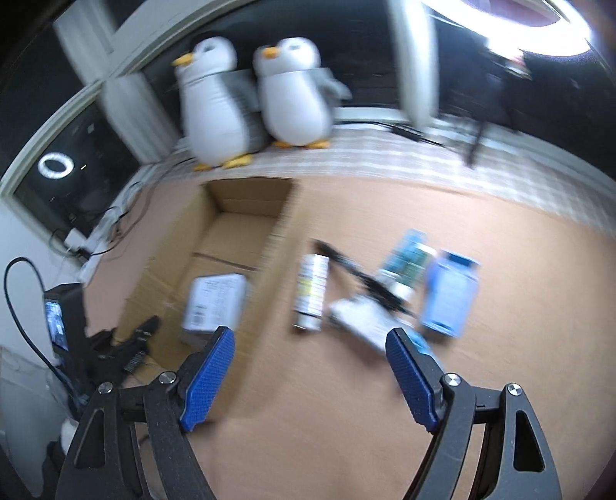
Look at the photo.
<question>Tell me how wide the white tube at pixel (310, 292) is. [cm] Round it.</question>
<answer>3 cm</answer>
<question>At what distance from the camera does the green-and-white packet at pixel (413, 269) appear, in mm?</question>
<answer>220 mm</answer>
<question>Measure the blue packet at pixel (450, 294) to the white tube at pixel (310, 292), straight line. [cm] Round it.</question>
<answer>14 cm</answer>
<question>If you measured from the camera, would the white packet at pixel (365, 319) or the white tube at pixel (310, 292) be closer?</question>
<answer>The white packet</answer>
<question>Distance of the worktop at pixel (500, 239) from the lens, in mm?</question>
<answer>218 mm</answer>
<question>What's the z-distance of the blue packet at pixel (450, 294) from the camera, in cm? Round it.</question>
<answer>19 cm</answer>
